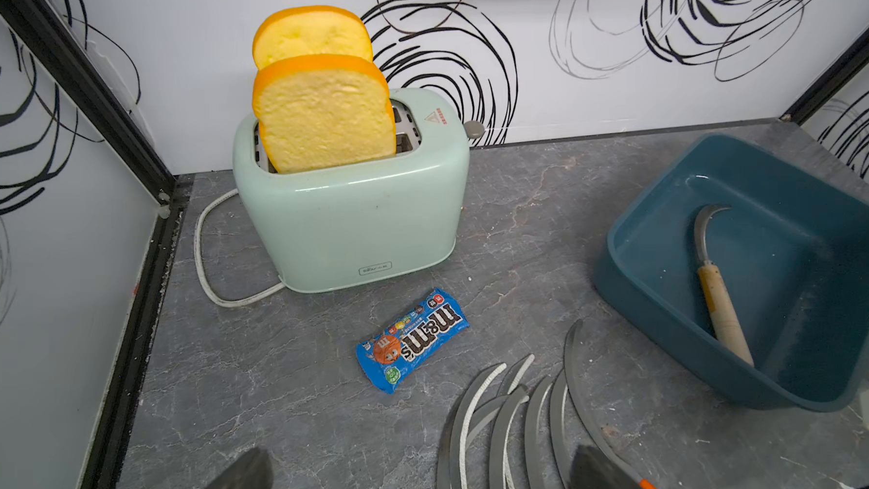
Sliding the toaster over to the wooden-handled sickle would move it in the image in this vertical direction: down.
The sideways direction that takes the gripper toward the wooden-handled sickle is right.
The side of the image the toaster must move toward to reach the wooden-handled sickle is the right.
